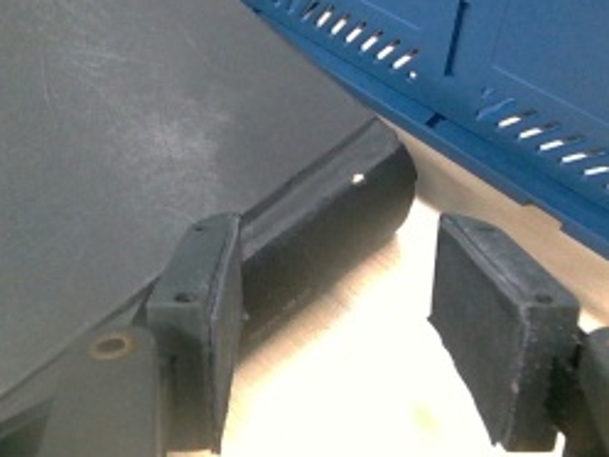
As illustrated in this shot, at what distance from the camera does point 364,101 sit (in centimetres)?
17.7

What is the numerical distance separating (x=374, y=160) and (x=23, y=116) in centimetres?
7.7

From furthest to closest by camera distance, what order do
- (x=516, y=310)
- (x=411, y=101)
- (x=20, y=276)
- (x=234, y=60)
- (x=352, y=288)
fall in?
(x=411, y=101)
(x=352, y=288)
(x=234, y=60)
(x=20, y=276)
(x=516, y=310)

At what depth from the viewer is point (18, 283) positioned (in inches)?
3.68

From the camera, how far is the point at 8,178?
10.4 cm

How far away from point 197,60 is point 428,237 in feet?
0.255

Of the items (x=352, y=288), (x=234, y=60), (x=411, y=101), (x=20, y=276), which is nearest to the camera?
(x=20, y=276)

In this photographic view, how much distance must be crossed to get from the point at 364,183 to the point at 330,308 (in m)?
0.049

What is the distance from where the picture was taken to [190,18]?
0.132 m

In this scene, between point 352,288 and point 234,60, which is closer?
point 234,60

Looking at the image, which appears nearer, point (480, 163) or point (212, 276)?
point (212, 276)

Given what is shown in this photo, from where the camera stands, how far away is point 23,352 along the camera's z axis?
0.288 feet

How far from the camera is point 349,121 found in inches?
4.22

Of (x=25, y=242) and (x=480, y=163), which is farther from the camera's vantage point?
(x=480, y=163)

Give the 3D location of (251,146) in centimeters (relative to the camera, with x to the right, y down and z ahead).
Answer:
(-1.0, -1.6, 10.5)

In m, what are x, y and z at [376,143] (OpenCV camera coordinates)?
(0.014, -0.017, 0.105)

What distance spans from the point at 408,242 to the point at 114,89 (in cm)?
8.6

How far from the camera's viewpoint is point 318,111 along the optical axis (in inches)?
4.32

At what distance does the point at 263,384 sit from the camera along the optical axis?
0.434 feet

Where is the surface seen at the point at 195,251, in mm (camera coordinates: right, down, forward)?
(-16, 3, 79)

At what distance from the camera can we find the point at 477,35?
0.438 feet

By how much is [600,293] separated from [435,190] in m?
0.051

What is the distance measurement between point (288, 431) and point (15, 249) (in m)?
0.072
